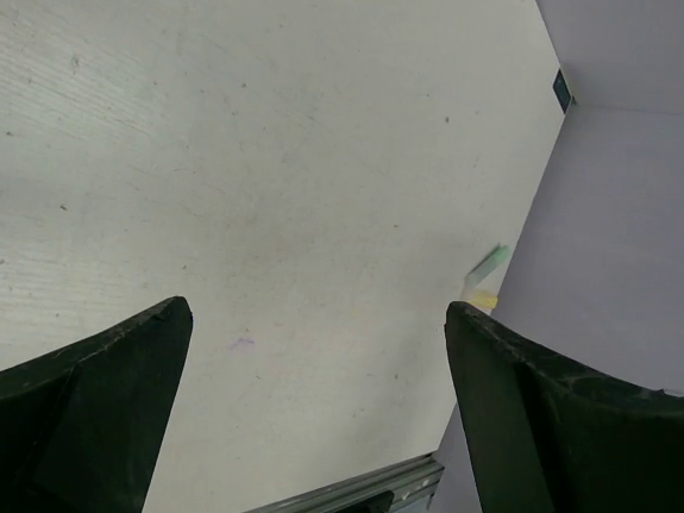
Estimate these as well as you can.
How far back from the lens is the spot at pixel (127, 194)? 29.2 cm.
How distant is the spot at pixel (187, 331) from the spot at pixel (600, 110)? 92.4 cm.
In this image, which is closer: the spot at pixel (600, 110) or the spot at pixel (45, 404)? The spot at pixel (45, 404).
Check: the spot at pixel (575, 470) nearer than 3 cm to camera? Return a boolean. False
Please tell me the depth of the spot at pixel (101, 205) as seen from the camera. 28.2 cm.
